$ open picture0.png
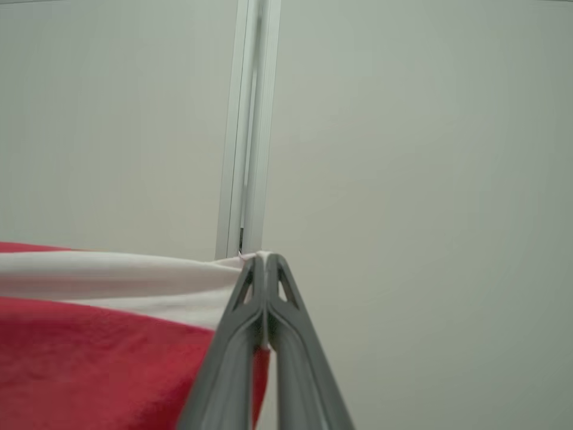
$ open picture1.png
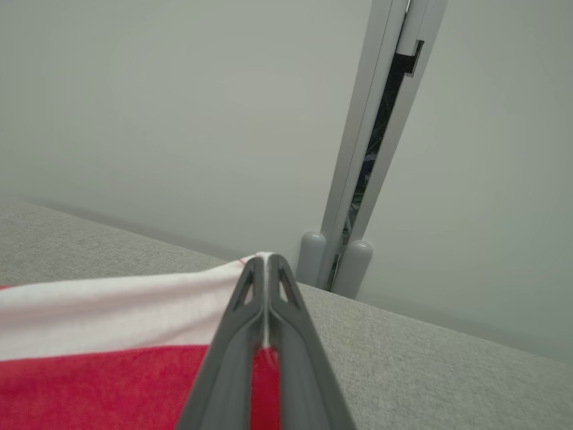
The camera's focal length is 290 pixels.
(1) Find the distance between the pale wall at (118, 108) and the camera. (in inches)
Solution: About 18.3 in.
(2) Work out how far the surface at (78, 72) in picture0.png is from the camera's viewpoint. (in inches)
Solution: About 19.5 in.
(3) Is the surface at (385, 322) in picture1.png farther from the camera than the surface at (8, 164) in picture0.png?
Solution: No.
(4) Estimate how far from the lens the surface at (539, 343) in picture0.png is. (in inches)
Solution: About 16.4 in.
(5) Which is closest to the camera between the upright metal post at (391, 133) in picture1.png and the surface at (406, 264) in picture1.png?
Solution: The upright metal post at (391, 133) in picture1.png.
